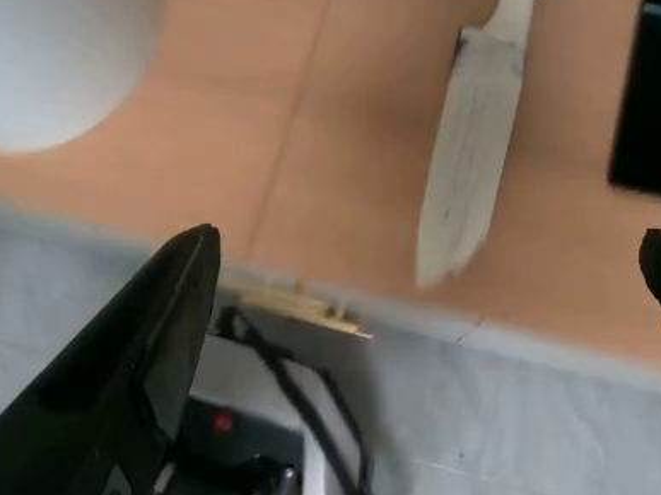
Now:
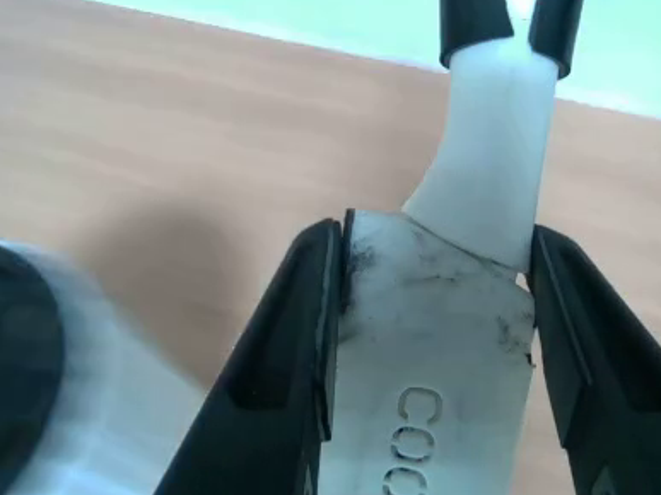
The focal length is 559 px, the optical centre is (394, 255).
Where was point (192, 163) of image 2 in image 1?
out of view
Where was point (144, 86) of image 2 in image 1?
out of view
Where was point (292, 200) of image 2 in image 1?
out of view
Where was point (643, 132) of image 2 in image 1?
out of view
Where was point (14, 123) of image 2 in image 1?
out of view
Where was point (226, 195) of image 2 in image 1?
out of view
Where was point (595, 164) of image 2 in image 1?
out of view
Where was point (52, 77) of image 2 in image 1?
out of view
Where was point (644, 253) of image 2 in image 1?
out of view
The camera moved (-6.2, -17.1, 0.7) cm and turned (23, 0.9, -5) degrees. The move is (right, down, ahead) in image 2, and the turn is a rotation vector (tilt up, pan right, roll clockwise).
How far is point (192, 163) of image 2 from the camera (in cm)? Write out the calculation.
In image 1: out of view, so can't triangulate
Depth by eye: about 52.5 cm
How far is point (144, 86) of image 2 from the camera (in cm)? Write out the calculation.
In image 1: out of view, so can't triangulate
Depth by eye: about 59.4 cm
